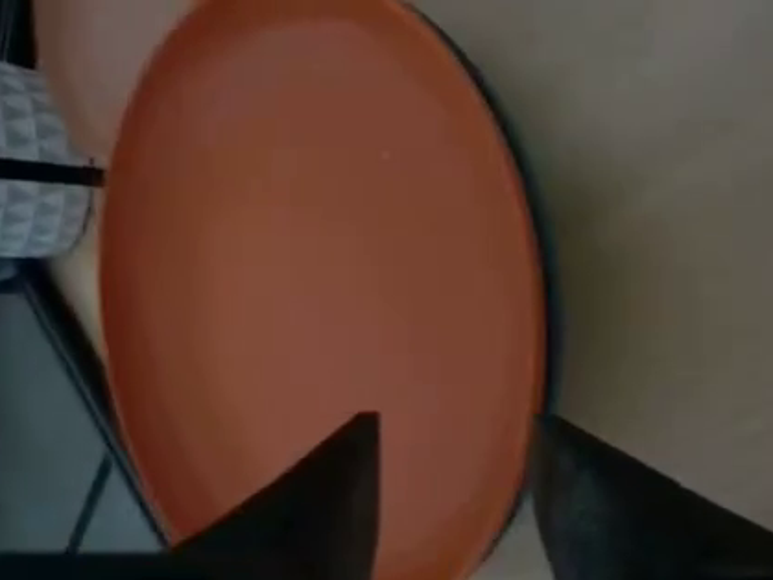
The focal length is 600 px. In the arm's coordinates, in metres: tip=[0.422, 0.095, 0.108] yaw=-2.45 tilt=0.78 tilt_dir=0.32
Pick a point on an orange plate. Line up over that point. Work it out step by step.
Orange plate: at (323, 294)
Spot straight below the gripper: (607, 397)
Gap right in the image ≈ -0.081 m
Gap up in the image ≈ 0.026 m
Image right, in the arm's axes = (cos(yaw), sin(yaw)) = (cos(-2.45), sin(-2.45)) = (-0.770, -0.638)
Image up, in the arm's axes = (-sin(yaw), cos(yaw)) = (0.638, -0.770)
Move = gap right × image right + gap up × image up = -0.081 × (-0.770, -0.638) + 0.026 × (0.638, -0.770) = (0.079, 0.032) m
Goal = tip + move = (0.422, 0.095) + (0.079, 0.032) = (0.501, 0.127) m
Length of the move = √(0.079² + 0.032²) = 0.085 m
Lined up before moving (within 0.02 m)? 0.085 ≥ 0.02, so no
